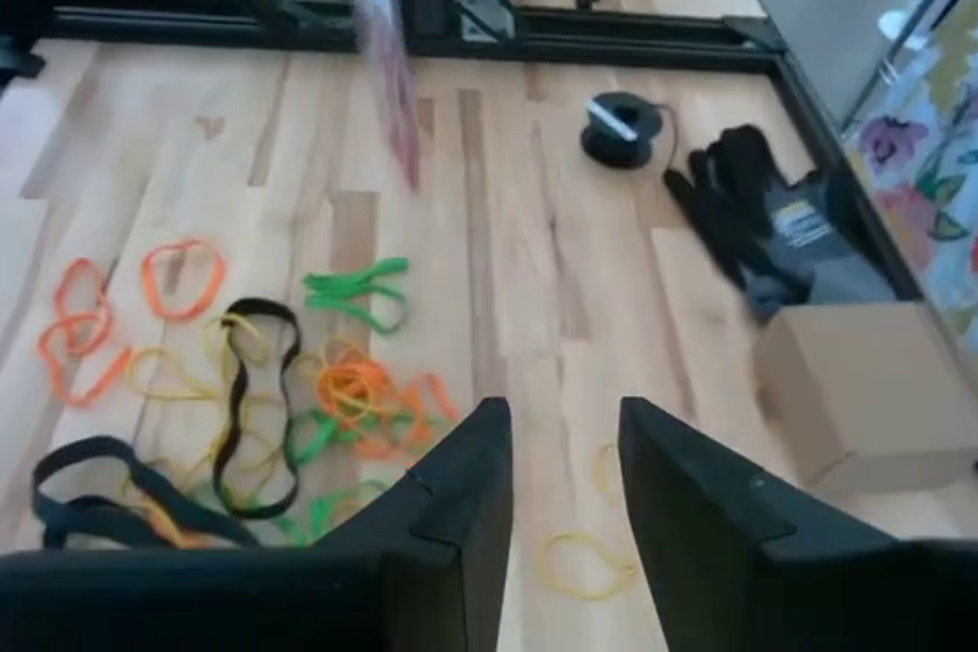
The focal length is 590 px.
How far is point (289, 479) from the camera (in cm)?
34.2
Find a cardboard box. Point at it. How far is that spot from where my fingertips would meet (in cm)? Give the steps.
Where the fingertips would meet: pixel (572, 423), depth ~ 10.9 cm
Cardboard box: pixel (887, 424), depth ~ 34.7 cm
Forward = object depth - fingertip depth = 34.7 - 10.9 = 23.8 cm
Right of the fingertips ~ 21.0 cm
Down from the fingertips ~ 4.2 cm
Straight-line distance = sqrt(forward**2 + right**2 + down**2) = sqrt(23.8**2 + 21.0**2 + 4.2**2) = 32.0 cm
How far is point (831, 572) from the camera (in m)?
0.049
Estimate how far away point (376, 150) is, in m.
0.508
